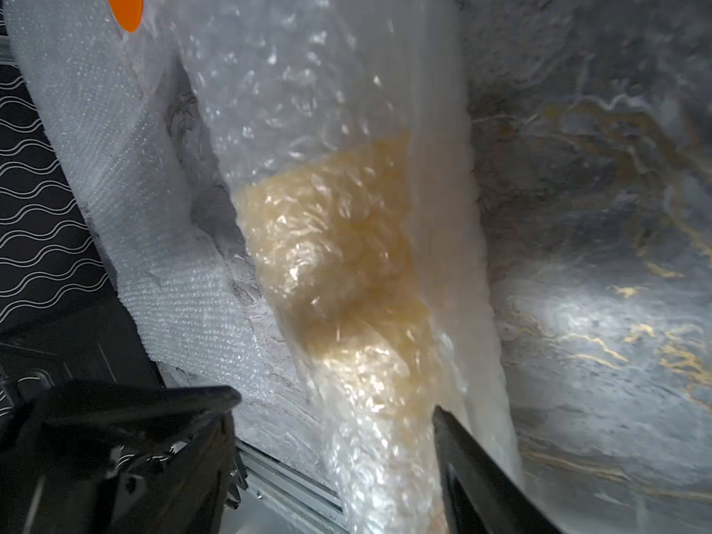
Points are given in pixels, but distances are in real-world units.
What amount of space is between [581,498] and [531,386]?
0.060 m

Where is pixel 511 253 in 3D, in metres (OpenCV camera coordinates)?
(0.070, -0.006, 0.140)

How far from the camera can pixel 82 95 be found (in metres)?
0.364

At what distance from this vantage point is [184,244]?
1.071 feet

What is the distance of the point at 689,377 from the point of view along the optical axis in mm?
119

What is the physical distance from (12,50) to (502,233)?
0.887 meters

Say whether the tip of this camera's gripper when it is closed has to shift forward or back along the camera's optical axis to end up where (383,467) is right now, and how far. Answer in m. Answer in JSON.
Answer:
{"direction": "forward", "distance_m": 0.030}

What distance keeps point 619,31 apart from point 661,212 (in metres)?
0.057

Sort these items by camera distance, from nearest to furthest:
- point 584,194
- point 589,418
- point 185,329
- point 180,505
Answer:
point 180,505
point 584,194
point 589,418
point 185,329

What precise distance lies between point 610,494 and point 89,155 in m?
0.634

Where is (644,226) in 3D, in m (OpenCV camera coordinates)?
(0.102, -0.013, 0.112)

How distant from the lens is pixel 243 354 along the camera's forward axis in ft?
1.065

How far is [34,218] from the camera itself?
0.562 meters

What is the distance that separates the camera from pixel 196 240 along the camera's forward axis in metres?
0.307

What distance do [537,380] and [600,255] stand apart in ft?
0.208

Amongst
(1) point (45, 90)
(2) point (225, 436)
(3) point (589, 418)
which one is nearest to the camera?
(2) point (225, 436)

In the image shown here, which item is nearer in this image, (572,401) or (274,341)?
(572,401)

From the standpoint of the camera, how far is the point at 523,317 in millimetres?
146

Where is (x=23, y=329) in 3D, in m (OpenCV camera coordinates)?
(-0.533, 0.094, 0.446)

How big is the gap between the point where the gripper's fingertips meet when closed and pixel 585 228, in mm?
116

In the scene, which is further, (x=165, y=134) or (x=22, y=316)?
(x=22, y=316)

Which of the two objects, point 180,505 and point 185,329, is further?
point 185,329

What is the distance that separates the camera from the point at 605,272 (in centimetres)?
12.3

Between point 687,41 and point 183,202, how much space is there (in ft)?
1.127

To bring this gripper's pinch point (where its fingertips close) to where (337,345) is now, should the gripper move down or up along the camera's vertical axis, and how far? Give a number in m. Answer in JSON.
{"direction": "up", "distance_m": 0.020}

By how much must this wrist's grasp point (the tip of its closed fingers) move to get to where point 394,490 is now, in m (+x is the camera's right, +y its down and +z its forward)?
(0.021, 0.036, 0.030)

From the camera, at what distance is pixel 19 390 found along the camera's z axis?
1.422ft
